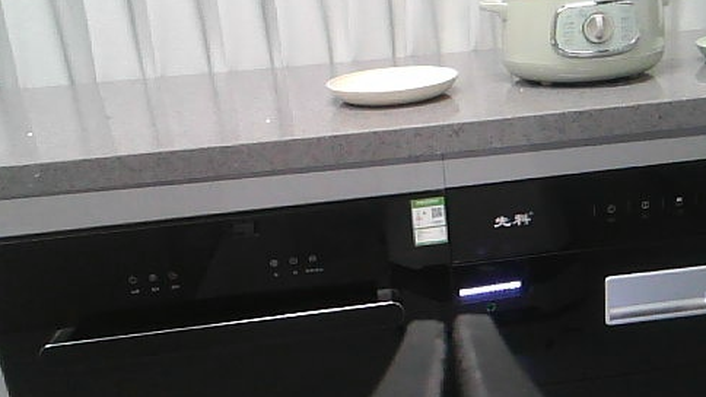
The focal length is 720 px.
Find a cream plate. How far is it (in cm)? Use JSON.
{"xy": [374, 92], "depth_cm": 98.4}
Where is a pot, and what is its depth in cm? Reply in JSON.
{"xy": [578, 34], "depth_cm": 98.3}
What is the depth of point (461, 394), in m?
0.099
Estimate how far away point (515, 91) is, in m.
1.047
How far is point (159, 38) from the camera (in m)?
1.434
